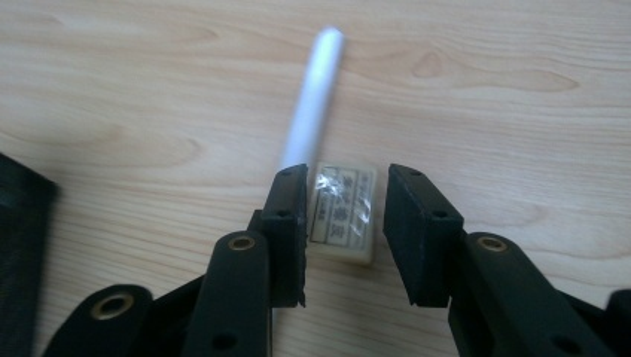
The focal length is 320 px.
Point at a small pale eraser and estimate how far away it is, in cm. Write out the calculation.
Location: (343, 194)
Edges: (339, 260), (343, 166)
Size in pixels = √((343 − 339)² + (260 − 166)²) = 94 px
Physical size ≈ 3.2 cm
Distance = focal length × physical size / size in pixels = 320 × 3.2 / 94 = 10.9 cm
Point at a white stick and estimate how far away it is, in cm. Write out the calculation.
Location: (320, 73)
Edges: (300, 96), (327, 103)
Size in pixels = √((327 − 300)² + (103 − 96)²) = 28 px
Physical size ≈ 1.2 cm
Distance = focal length × physical size / size in pixels = 320 × 1.2 / 28 = 13.7 cm
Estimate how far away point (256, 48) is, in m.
0.157
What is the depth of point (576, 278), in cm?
10.4
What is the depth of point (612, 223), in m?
0.109
